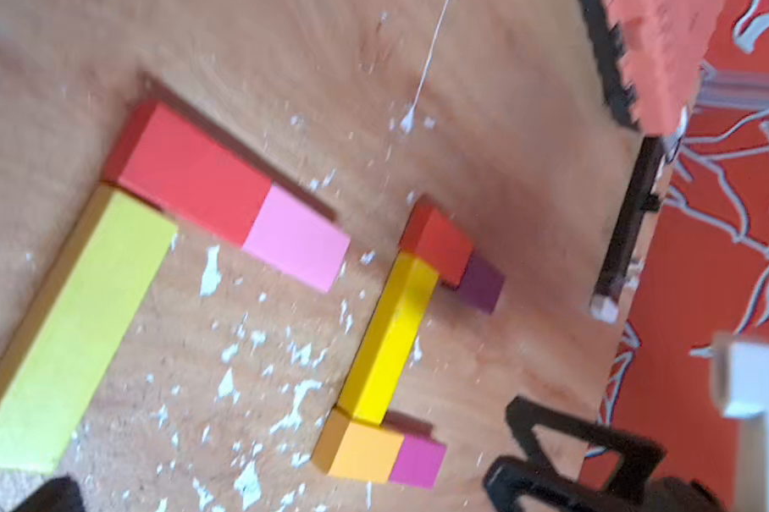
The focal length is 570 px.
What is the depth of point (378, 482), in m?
0.339
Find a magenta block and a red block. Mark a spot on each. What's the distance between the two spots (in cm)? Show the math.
Magenta block: at (297, 239), depth ≈ 25.7 cm
Red block: at (168, 162), depth ≈ 20.4 cm
Difference in the image plane ≈ 5.1 cm
Depth difference = 25.7 − 20.4 = 5.3 cm
Distance = √(difference in the image plane² + depth difference²) = √(5.1² + 5.3²) = 7.4 cm
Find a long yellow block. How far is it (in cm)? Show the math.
Pixel: (72, 332)
Edges: (25, 315), (109, 361)
Apparent size = √((109 − 25)² + (361 − 315)²) = 96 px
True size ≈ 3.1 cm
Distance from the camera = focal length × true size ÷ apparent size = 570 × 3.1 ÷ 96 = 18.4 cm
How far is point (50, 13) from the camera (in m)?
0.181
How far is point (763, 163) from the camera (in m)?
0.768
